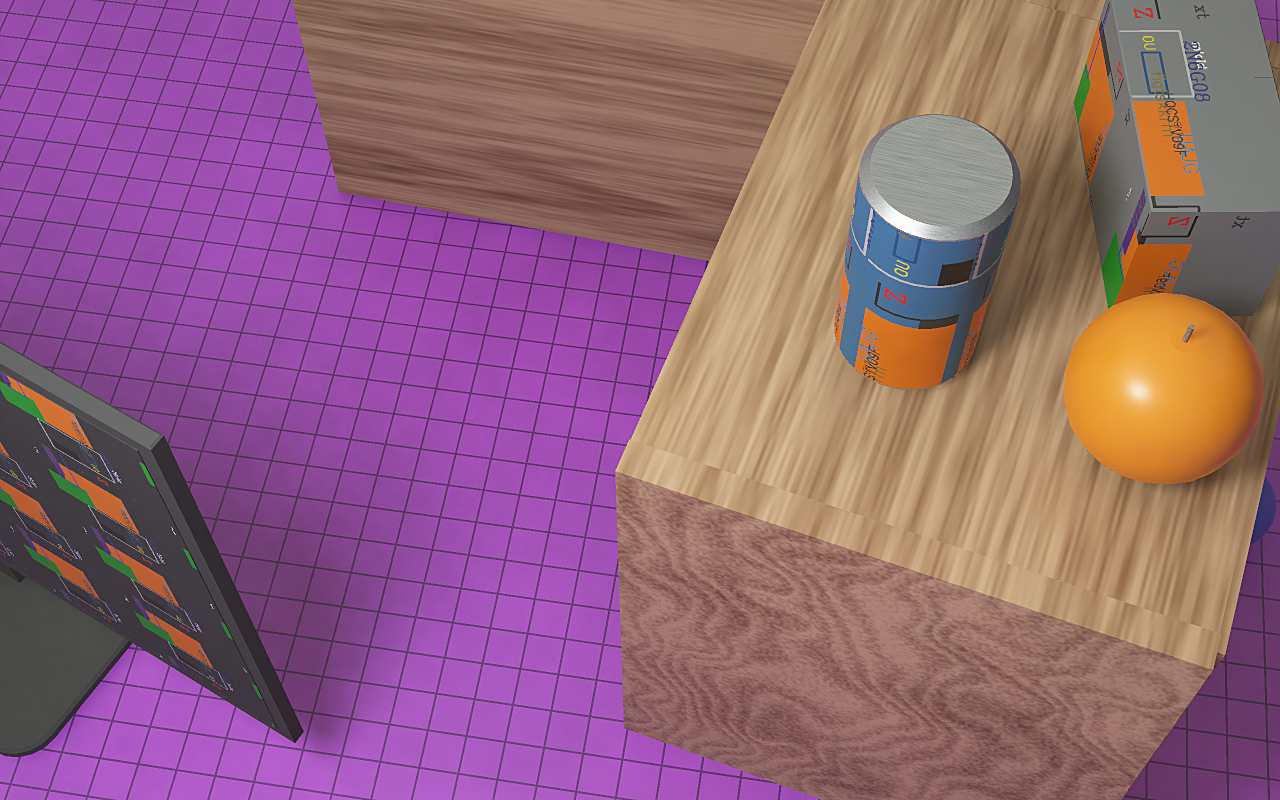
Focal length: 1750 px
1. In terms of distance to the camera, which is greater: pixel (664, 493) or pixel (674, 281)? Tell me briefly.
Probably pixel (674, 281).
2. What's the camera depth reading for pixel (1038, 277)? Tell me briefly.
833 millimetres from the camera.
3. Distance from the can near (923, 249) to pixel (664, 493)? Tell me briefly.
About 163 millimetres.
4. distance from pixel (296, 639) to pixel (526, 213)? Tell me briefly.
About 343 millimetres, straight-line.
5. What distance separates pixel (1038, 277) from pixel (590, 501)? Tell me briefly.
Just about 392 millimetres.
6. Find which of pixel (296, 639) and the can near (923, 249) lies farther from the camera. Answer in a sentence.
Pixel (296, 639) is the farther one.
7. How far away does pixel (590, 501) sit from the point where this was shot? Tell me briefly.
Maybe 1131 millimetres.
8. How far is pixel (1224, 3) from me, looking through this camera? Tell me briefly.
814 millimetres, roughly.
